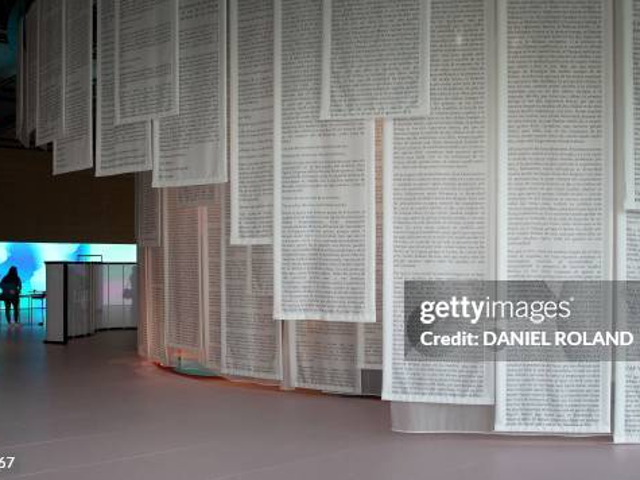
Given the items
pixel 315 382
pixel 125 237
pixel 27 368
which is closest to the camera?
pixel 315 382

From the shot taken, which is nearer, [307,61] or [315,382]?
[307,61]

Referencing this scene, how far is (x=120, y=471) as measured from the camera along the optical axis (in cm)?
471

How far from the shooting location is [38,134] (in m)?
7.78

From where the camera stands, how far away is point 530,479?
4.43 meters

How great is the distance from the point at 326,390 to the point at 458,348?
2.43m

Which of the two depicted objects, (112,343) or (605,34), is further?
(112,343)

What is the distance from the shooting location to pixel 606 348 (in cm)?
517

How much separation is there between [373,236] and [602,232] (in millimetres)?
1626

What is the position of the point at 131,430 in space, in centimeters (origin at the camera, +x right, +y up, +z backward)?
(-152, -154, -592)

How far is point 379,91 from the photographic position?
5256 millimetres

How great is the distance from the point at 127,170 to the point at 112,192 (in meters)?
20.8

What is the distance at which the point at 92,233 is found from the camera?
25.9 meters

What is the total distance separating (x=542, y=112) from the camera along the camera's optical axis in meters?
5.20

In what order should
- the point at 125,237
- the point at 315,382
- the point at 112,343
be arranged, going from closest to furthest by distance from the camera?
the point at 315,382
the point at 112,343
the point at 125,237

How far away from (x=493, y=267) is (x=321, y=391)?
311 centimetres

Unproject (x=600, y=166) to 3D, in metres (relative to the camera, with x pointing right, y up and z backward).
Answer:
(1.99, 0.52, -5.17)

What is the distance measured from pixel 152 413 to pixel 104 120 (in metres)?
2.69

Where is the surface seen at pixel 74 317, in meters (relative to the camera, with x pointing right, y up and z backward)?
(-4.60, -1.45, -13.81)

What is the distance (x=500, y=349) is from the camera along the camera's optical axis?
5.24 m

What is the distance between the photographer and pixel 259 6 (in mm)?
5882

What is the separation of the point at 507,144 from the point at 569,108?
50cm

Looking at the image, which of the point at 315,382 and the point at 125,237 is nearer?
the point at 315,382
